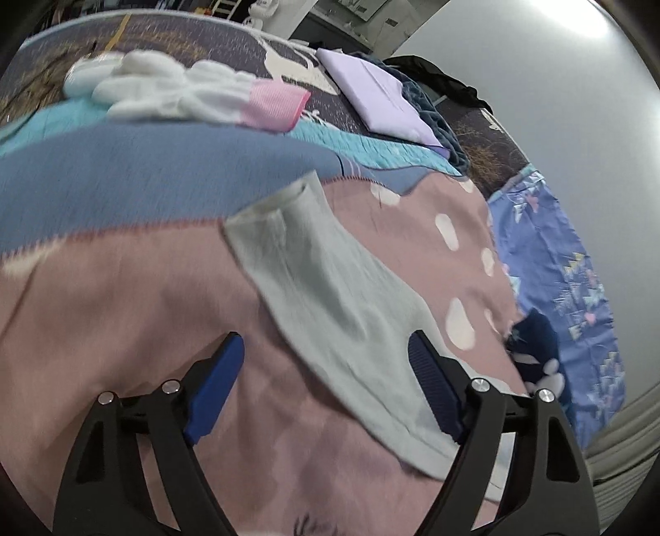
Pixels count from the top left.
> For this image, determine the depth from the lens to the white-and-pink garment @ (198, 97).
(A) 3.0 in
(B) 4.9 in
B
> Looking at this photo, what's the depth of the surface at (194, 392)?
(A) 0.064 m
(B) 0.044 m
A
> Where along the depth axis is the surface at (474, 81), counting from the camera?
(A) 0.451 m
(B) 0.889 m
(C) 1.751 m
B
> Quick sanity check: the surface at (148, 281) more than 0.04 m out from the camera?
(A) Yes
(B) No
A
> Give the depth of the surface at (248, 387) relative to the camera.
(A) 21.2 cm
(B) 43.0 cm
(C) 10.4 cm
C
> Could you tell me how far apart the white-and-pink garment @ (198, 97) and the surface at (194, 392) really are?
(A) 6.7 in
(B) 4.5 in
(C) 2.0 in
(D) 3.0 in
A
